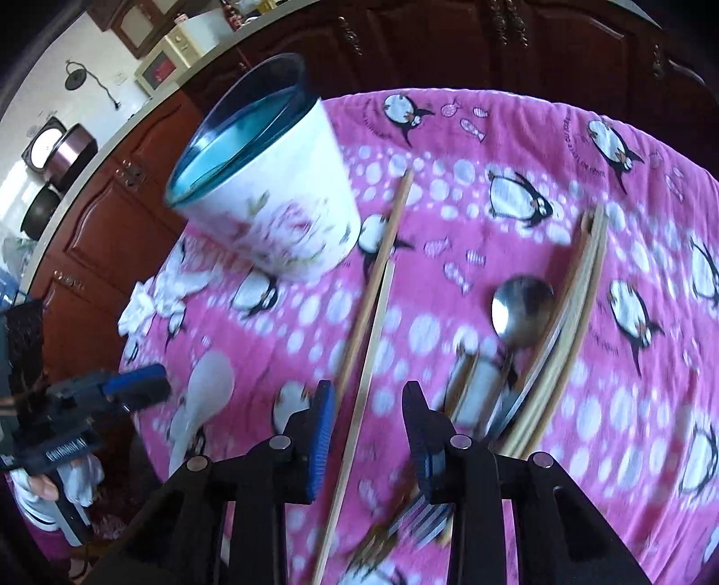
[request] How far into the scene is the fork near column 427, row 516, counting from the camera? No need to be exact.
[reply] Roughly 11 centimeters from the viewpoint.
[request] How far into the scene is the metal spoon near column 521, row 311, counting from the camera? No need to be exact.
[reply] Roughly 14 centimeters from the viewpoint.
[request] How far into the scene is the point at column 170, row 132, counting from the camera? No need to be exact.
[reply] Roughly 72 centimeters from the viewpoint.
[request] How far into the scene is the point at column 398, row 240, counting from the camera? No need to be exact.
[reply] Roughly 19 centimeters from the viewpoint.
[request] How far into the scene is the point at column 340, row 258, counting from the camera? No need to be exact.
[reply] Roughly 20 centimeters from the viewpoint.
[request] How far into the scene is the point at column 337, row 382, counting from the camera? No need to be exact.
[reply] Roughly 16 centimeters from the viewpoint.
